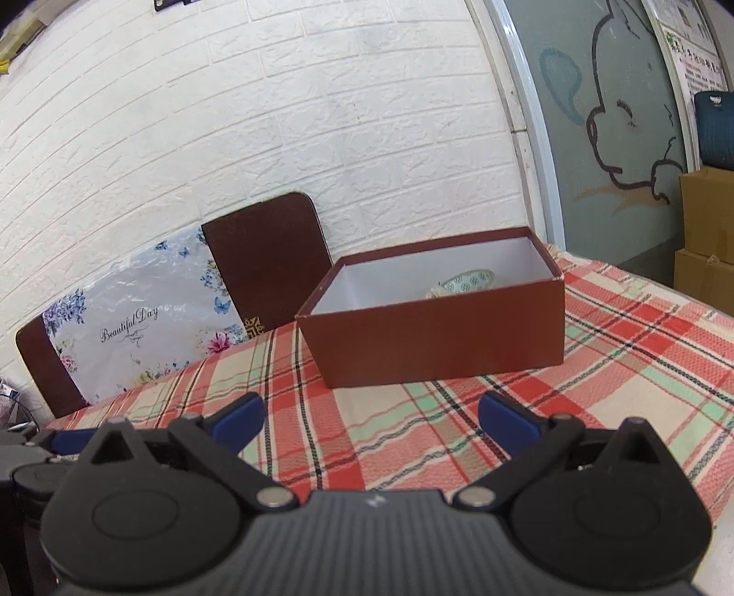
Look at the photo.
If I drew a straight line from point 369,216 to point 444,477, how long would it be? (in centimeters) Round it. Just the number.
52

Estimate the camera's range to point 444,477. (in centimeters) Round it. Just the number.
24

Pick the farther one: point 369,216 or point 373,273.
point 369,216

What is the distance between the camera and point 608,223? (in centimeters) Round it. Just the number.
77

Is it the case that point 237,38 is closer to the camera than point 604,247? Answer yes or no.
yes

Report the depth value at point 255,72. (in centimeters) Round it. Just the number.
49

